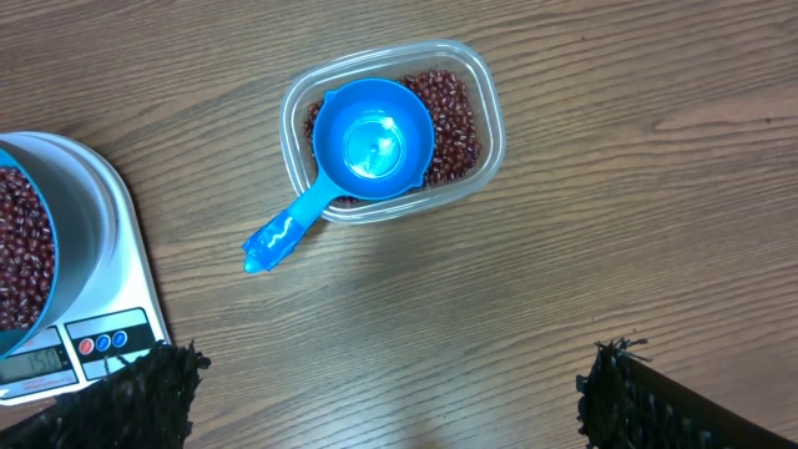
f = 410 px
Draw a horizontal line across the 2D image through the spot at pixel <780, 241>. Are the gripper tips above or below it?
Below
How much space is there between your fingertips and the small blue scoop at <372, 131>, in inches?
Approximately 9.8 inches
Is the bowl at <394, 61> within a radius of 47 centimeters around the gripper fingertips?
Yes
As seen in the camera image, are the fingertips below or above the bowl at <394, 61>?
Below
